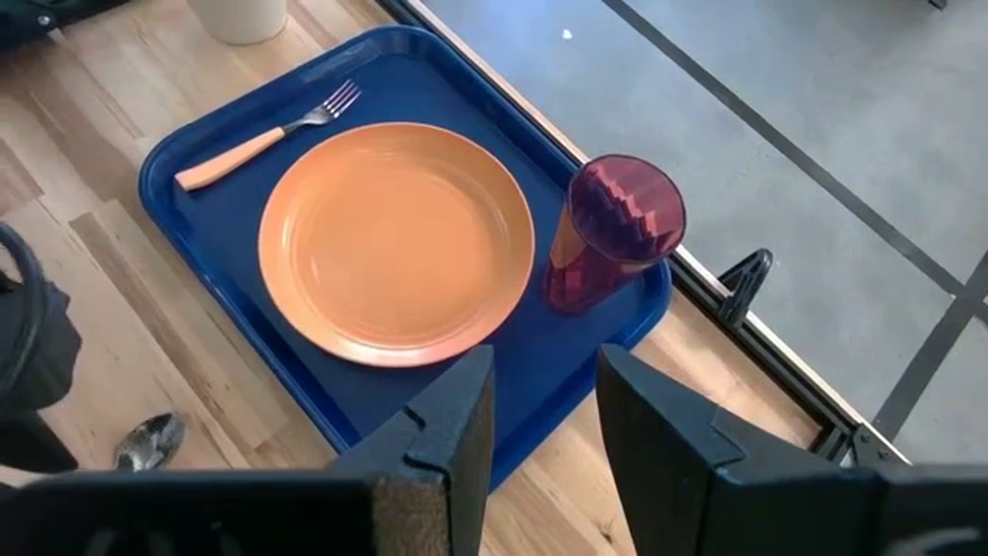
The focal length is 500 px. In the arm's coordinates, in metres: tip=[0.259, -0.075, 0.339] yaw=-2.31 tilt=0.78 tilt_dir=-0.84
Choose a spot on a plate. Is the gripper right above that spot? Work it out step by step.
Plate: at (395, 241)
Spot straight below the gripper: (474, 464)
Offset right in the picture: about -0.083 m
Offset up in the picture: about 0.203 m
Picture right, in the arm's axes = (cos(yaw), sin(yaw)) = (cos(-2.31), sin(-2.31)) = (-0.674, -0.739)
Picture up, in the arm's axes = (-sin(yaw), cos(yaw)) = (0.739, -0.674)
Move = offset right * picture right + offset up * picture up = -0.083 * (-0.674, -0.739) + 0.203 * (0.739, -0.674) = (0.206, -0.075) m
New position = tip + move = (0.259, -0.075) + (0.206, -0.075) = (0.465, -0.150) m
Length of the move = sqrt(0.206^2 + (-0.075)^2) = 0.219 m
Lined up (within 0.02 m)? 0.219 >= 0.02, so no
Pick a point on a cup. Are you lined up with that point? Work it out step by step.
Cup: at (622, 221)
Spot straight below the gripper: (474, 464)
Offset right in the picture: about 0.094 m
Offset up in the picture: about 0.156 m
Picture right, in the arm's axes = (cos(yaw), sin(yaw)) = (cos(-2.31), sin(-2.31)) = (-0.674, -0.739)
Picture up, in the arm's axes = (-sin(yaw), cos(yaw)) = (0.739, -0.674)
Move = offset right * picture right + offset up * picture up = 0.094 * (-0.674, -0.739) + 0.156 * (0.739, -0.674) = (0.052, -0.175) m
New position = tip + move = (0.259, -0.075) + (0.052, -0.175) = (0.311, -0.250) m
Length of the move = sqrt(0.052^2 + (-0.175)^2) = 0.183 m
Lined up (within 0.02 m)? 0.183 >= 0.02, so no
